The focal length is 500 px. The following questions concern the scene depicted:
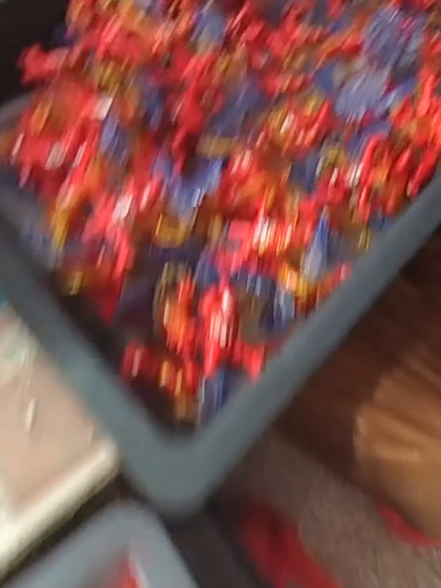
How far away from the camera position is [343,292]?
0.23 m

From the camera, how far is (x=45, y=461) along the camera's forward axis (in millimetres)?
322

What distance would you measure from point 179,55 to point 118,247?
0.419ft

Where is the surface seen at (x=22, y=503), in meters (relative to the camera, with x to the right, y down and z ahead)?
(-0.101, 0.104, 0.320)

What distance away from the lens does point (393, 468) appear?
0.42 m

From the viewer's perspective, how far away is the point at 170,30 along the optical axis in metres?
0.28

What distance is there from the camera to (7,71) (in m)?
0.43

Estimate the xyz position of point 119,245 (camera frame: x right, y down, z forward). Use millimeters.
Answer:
(-45, -27, 247)

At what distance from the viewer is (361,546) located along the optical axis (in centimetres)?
96.8

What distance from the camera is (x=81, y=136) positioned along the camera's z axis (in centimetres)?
27.5

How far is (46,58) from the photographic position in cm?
30.3

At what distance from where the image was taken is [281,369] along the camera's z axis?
22.5 centimetres

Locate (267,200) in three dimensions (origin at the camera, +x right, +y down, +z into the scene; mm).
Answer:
(27, -53, 259)

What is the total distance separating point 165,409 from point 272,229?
0.10 metres
